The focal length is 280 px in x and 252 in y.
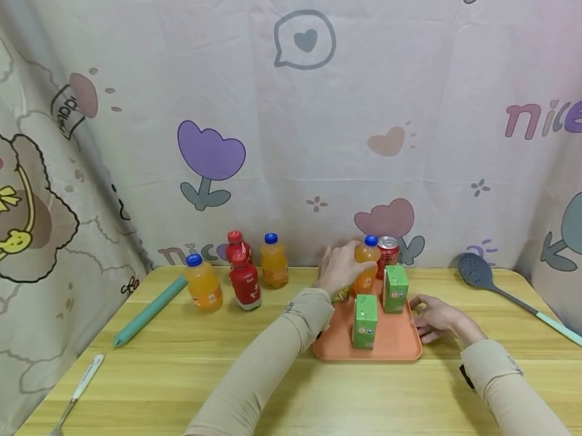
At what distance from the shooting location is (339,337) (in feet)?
1.884

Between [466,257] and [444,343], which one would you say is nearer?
[444,343]

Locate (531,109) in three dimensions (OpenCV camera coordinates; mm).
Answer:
(460, -232, 477)

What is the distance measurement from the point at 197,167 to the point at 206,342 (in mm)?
406

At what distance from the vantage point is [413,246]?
2.332 ft

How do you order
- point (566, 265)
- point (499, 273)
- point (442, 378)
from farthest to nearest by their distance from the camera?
point (499, 273)
point (566, 265)
point (442, 378)

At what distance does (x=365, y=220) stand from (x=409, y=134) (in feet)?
0.811

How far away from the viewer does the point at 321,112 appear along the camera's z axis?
1.757ft

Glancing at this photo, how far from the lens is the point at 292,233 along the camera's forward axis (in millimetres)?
721

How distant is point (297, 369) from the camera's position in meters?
0.525

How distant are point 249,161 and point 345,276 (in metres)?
0.331

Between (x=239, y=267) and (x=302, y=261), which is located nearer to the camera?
(x=239, y=267)

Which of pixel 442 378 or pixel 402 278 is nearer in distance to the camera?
pixel 442 378

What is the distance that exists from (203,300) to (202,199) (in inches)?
9.96

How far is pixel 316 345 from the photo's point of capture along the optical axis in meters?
0.562

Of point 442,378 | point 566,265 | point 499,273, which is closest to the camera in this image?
point 442,378

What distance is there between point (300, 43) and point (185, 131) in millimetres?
294

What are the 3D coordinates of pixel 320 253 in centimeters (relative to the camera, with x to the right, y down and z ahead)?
(8.2, 10.6, 76.3)

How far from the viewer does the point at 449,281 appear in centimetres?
68.3

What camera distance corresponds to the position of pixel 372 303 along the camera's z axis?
1.705 ft

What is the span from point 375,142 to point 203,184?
1.292 ft

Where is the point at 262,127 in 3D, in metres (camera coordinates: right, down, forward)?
(-0.054, -0.199, 0.567)

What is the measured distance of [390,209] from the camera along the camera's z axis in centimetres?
65.7
